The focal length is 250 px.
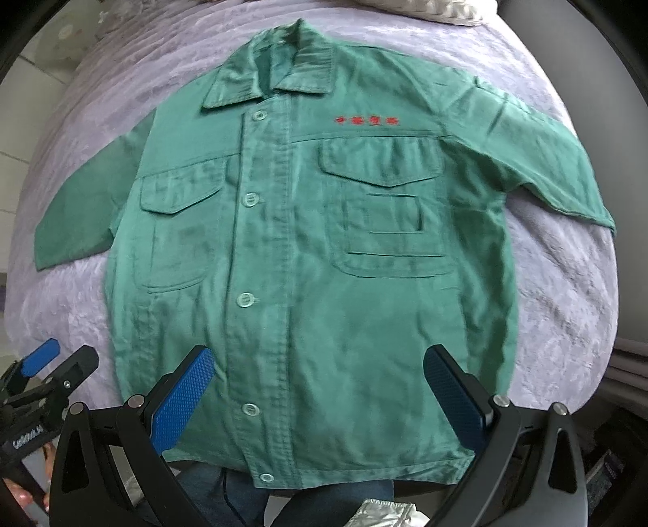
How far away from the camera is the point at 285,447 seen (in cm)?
20.3

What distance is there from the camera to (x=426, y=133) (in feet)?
0.768

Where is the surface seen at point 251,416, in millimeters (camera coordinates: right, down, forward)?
(-70, 138, 208)

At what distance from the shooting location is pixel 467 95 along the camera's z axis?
0.221 meters

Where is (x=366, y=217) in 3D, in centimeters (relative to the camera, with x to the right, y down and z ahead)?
(4.3, -5.8, 23.9)

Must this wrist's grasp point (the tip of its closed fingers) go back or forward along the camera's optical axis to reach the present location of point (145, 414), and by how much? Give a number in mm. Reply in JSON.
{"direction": "back", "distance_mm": 72}

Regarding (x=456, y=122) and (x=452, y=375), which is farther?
(x=456, y=122)

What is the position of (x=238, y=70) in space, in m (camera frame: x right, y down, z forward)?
(-0.124, -0.299, 0.252)

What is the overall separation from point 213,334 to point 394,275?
18.3 centimetres

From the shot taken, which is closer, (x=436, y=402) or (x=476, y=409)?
(x=476, y=409)

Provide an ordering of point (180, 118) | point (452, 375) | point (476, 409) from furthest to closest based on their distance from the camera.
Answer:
1. point (180, 118)
2. point (452, 375)
3. point (476, 409)

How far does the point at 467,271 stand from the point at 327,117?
23.2 cm

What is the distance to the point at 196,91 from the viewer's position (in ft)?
0.853

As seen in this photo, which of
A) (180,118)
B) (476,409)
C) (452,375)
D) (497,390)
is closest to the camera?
(476,409)

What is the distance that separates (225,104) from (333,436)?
41.0cm

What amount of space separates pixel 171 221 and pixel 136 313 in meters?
0.127

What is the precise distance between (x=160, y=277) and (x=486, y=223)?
368mm

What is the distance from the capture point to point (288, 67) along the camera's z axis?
25.5 cm

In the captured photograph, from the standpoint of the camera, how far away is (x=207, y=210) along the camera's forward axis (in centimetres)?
25.5

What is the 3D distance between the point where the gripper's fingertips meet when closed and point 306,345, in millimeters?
86

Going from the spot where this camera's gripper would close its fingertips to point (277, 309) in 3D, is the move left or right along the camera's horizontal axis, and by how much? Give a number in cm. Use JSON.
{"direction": "left", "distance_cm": 4.3}

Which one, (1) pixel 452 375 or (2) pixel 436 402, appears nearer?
(1) pixel 452 375

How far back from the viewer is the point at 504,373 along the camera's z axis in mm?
186

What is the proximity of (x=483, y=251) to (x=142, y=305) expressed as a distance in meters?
0.397

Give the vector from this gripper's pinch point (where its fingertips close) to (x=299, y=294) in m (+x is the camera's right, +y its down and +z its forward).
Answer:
(-0.023, -0.019, 0.098)

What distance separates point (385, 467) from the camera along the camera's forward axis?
0.198m

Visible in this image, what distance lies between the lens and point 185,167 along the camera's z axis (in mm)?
263
